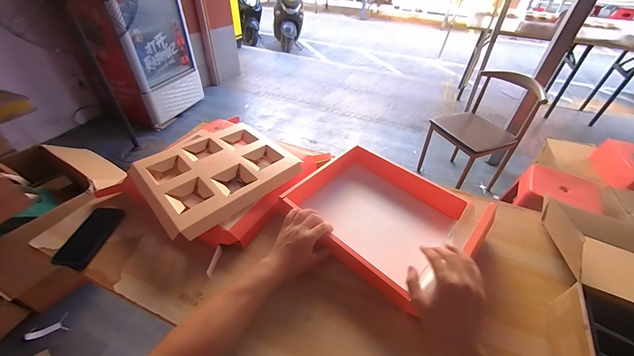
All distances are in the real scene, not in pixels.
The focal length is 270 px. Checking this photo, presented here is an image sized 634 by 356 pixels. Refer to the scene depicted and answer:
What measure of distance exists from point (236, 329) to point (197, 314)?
7.1cm

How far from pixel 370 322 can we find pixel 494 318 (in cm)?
24.2

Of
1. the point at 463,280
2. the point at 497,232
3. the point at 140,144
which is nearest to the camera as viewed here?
the point at 463,280

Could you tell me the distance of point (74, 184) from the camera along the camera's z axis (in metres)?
1.419

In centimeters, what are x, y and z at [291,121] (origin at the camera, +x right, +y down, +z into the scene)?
(-24.2, -54.4, 262.8)

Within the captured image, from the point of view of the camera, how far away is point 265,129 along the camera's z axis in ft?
8.131

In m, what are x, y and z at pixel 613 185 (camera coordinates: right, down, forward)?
(1.577, 0.038, 1.445)

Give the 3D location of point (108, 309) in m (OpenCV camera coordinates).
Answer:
(-0.940, 0.595, 1.225)

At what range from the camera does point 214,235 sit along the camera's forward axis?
1.979 ft

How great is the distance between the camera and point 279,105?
2.857 metres

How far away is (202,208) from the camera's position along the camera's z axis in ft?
2.063

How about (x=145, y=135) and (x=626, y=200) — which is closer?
(x=626, y=200)

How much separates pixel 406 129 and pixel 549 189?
1405mm

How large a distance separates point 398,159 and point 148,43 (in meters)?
2.112

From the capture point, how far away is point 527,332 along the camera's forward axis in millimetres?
498

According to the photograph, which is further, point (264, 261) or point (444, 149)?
point (444, 149)

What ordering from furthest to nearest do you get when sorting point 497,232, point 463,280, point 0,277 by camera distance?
point 0,277 → point 497,232 → point 463,280

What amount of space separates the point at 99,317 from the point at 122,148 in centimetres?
129.2

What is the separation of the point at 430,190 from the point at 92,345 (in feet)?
4.755

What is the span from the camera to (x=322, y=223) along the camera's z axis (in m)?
0.584

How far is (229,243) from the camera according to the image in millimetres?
609

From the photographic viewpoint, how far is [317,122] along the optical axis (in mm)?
2620

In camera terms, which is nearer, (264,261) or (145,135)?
(264,261)
